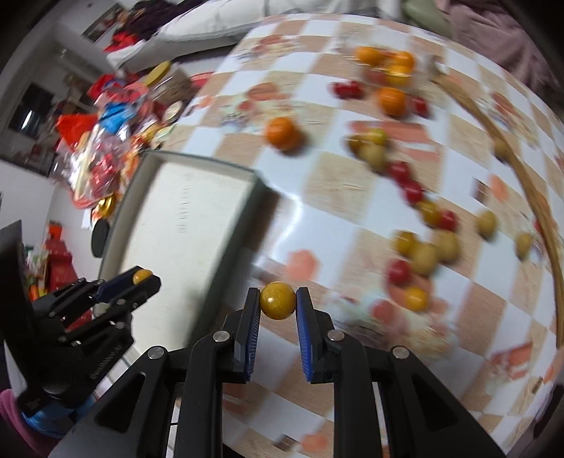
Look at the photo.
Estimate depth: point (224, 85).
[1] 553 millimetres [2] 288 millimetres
2
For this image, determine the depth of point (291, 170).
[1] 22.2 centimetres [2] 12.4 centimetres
1
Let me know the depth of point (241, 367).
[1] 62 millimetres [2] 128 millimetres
1
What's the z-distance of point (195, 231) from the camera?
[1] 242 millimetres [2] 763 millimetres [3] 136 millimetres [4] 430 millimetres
1
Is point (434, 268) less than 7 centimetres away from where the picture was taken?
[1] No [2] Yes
1
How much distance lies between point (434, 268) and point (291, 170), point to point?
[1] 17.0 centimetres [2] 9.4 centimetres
1
